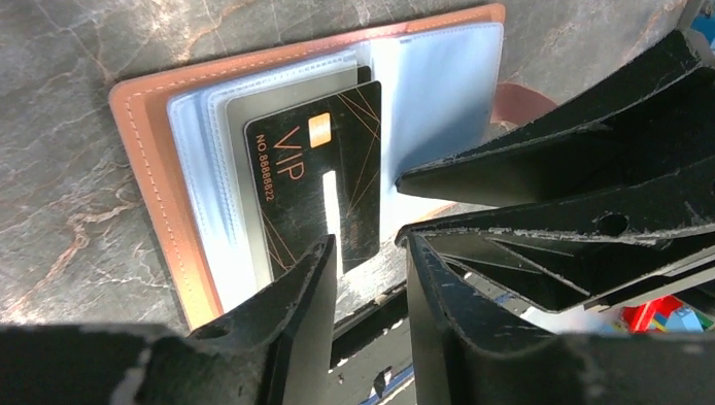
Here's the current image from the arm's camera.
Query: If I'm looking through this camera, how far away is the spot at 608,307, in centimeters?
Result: I'd estimate 18.3 centimeters.
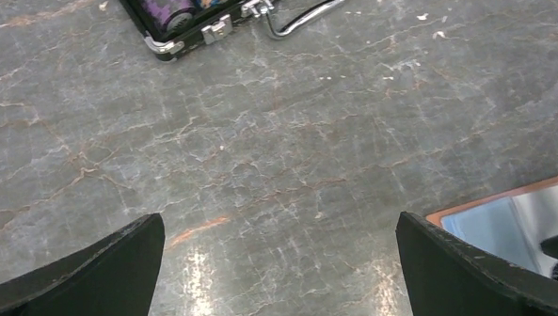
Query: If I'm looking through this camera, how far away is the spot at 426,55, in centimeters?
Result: I'd estimate 40.2 centimeters.
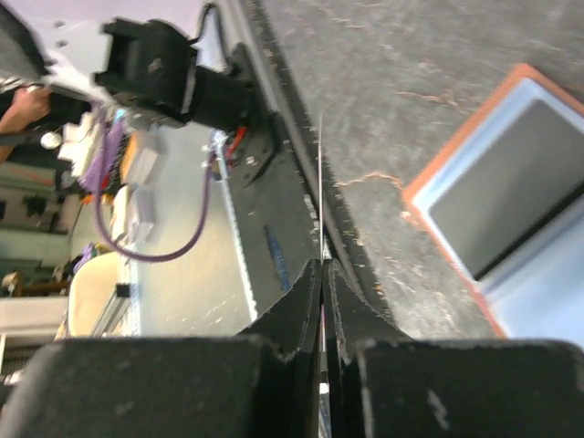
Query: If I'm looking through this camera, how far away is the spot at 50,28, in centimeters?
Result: I'd estimate 36.0 centimeters.
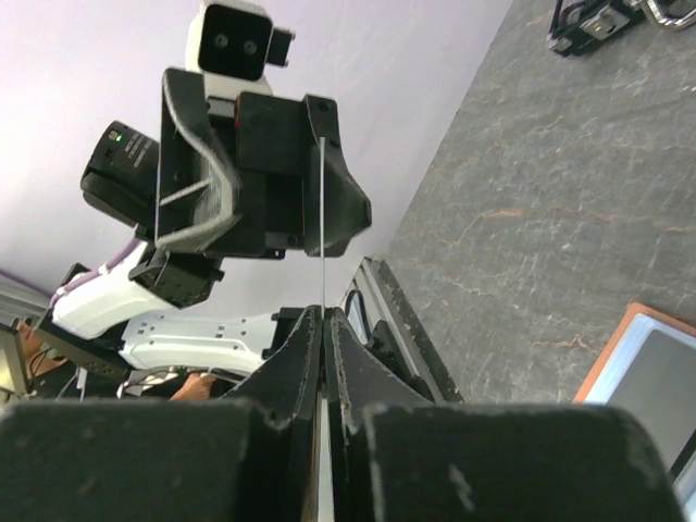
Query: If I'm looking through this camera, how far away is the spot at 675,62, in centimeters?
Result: I'd estimate 34.3 centimeters.
